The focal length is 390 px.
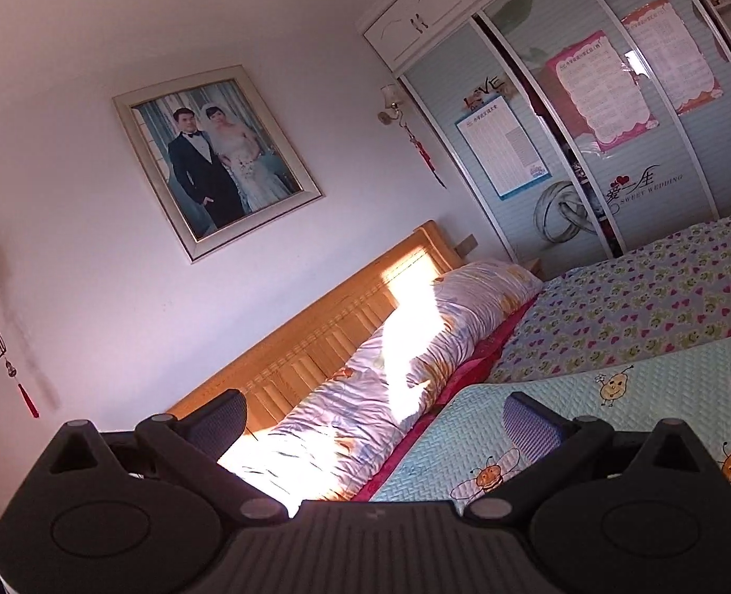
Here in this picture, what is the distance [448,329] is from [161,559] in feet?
4.30

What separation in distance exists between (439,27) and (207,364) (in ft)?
7.87

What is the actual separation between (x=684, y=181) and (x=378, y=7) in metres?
2.31

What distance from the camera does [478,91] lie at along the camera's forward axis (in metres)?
2.22

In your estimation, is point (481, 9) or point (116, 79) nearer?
point (116, 79)

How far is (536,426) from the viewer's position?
0.336 feet

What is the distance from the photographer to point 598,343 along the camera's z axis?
1036mm

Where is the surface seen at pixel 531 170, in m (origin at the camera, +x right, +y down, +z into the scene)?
(1.064, -0.823, 2.287)

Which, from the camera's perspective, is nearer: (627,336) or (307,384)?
(627,336)

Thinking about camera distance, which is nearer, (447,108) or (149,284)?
(149,284)

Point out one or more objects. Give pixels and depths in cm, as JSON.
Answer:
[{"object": "pillow", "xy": [403, 374], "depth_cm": 119.6}]

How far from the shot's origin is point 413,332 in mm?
1312

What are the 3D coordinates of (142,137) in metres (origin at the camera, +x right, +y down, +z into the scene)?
(-0.965, -0.689, 1.399)

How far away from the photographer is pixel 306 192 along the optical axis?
6.049ft

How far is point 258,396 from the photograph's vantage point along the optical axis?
132.7 centimetres

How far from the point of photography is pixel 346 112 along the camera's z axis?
2138mm

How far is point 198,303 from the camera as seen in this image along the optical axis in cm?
143.4

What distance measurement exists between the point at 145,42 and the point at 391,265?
167.4 cm
